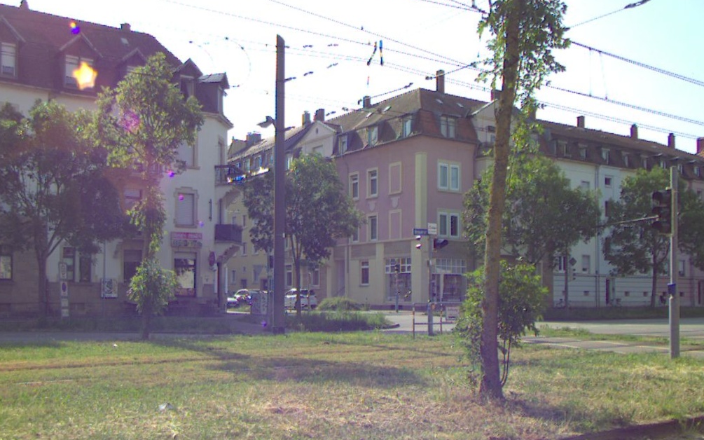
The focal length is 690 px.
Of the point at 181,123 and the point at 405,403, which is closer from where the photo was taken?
the point at 405,403

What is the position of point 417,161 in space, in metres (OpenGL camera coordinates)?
(4.59, 4.02, -52.40)

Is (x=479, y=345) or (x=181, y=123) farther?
(x=181, y=123)

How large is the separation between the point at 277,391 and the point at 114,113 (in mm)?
11014

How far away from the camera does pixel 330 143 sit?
60.6 m

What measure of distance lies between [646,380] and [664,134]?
78965mm

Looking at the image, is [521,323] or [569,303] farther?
[569,303]

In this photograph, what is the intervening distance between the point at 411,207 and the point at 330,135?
12038 millimetres

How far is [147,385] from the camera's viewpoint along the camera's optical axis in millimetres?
8240

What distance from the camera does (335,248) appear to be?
59.3m

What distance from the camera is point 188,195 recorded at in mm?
40515

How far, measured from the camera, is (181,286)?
131ft

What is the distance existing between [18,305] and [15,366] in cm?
2644

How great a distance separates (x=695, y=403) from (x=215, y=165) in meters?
37.2

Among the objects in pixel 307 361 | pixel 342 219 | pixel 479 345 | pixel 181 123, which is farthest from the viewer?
pixel 342 219

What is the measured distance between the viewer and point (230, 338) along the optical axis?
52.1ft

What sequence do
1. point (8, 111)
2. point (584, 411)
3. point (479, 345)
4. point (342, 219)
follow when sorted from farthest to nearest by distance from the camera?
point (342, 219) > point (8, 111) > point (479, 345) > point (584, 411)

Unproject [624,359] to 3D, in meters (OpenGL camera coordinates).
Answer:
(4.71, -2.38, -13.00)

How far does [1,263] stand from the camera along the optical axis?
33.2 meters

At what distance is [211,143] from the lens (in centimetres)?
4166

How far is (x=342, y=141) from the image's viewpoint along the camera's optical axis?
195 ft

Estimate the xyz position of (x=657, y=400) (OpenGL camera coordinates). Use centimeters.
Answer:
(324, -189, -799)

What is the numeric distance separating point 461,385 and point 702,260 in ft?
210
